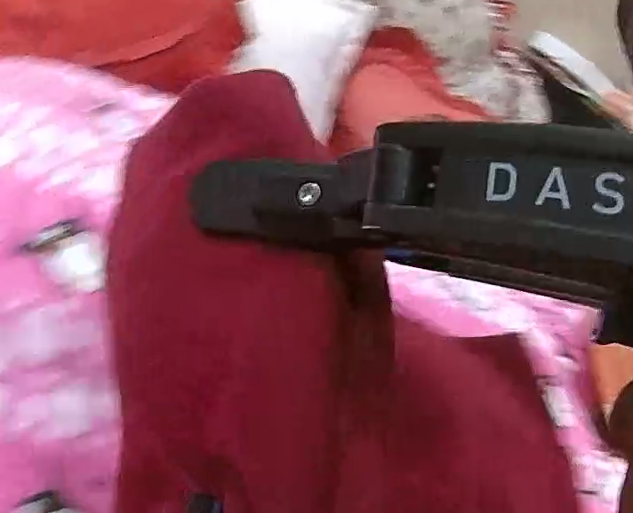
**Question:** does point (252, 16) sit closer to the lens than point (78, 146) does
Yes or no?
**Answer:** No

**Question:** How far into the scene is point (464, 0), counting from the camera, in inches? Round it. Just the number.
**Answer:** 39

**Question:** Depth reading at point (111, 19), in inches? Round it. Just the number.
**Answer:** 22

